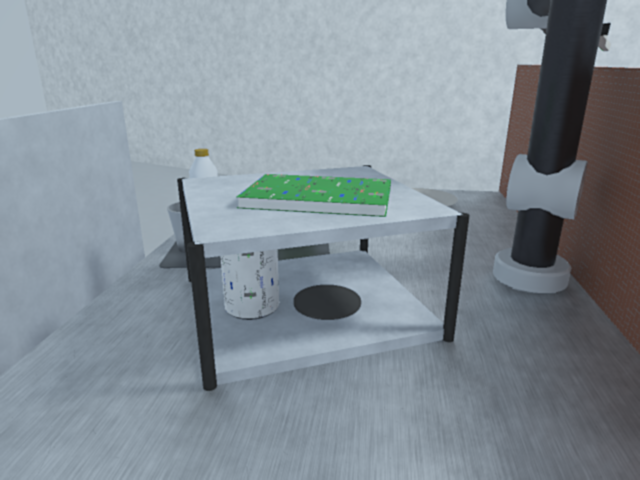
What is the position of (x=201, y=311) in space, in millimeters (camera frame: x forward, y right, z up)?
(462, -119, -72)

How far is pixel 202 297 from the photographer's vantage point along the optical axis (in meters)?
0.46

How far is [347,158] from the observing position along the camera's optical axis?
343.0 centimetres

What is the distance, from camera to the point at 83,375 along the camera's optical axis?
522 mm

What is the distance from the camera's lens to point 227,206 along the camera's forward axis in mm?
557

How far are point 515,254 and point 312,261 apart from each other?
1.072 ft

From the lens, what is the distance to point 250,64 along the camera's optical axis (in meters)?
3.57

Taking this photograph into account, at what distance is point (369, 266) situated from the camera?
76.2 centimetres

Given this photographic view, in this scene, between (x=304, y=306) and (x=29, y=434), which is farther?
(x=304, y=306)

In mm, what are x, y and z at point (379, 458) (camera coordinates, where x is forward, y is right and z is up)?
(414, 53, -196)

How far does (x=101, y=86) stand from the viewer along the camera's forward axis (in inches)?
175.31

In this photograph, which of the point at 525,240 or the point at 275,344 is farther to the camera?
the point at 525,240

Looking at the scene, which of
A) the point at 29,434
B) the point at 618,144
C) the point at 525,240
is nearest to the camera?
the point at 29,434

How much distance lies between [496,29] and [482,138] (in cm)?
63.1

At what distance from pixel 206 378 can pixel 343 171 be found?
38.7 centimetres

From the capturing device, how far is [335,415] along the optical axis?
1.521 ft

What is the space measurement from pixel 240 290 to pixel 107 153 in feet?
2.90

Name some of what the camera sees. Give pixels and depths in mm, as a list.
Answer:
- book (318, 195): 550 mm
- coaster (327, 302): 640 mm
